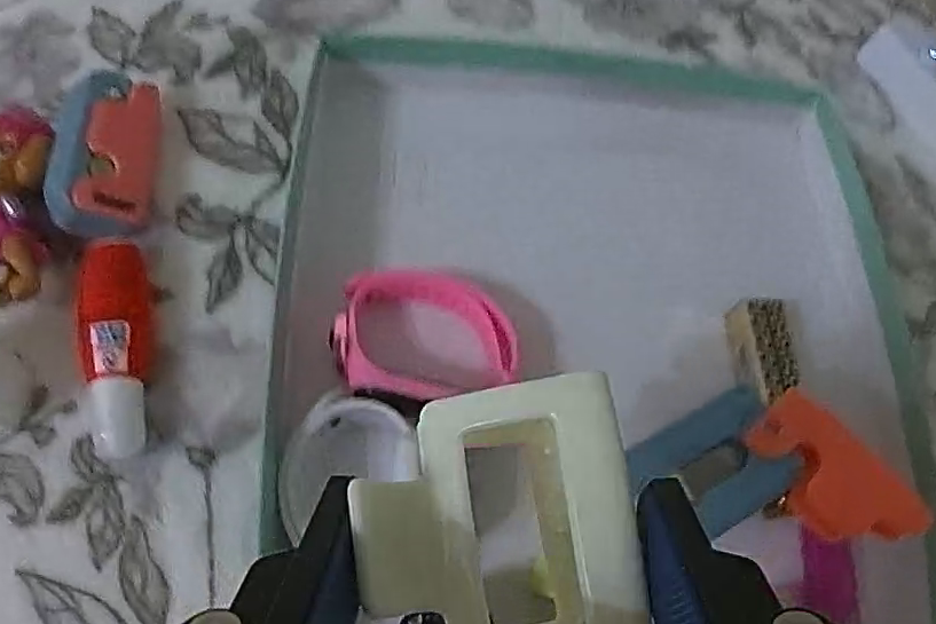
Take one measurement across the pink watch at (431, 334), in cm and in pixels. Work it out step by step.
Physical span ≈ 6.1 cm
Endpoints: (330, 334), (516, 334)
Span in pixels = 516 - 330 = 186 px
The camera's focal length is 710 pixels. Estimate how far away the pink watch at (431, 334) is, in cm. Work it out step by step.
Distance from the camera = focal length * physical span / span in pixels = 710 * 6.1 / 186 = 23.3 cm
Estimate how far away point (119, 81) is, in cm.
25.0
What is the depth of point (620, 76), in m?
0.29
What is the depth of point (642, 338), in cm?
25.6
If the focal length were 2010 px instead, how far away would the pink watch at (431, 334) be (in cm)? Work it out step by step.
Distance from the camera = focal length * physical span / span in pixels = 2010 * 6.1 / 186 = 65.9 cm
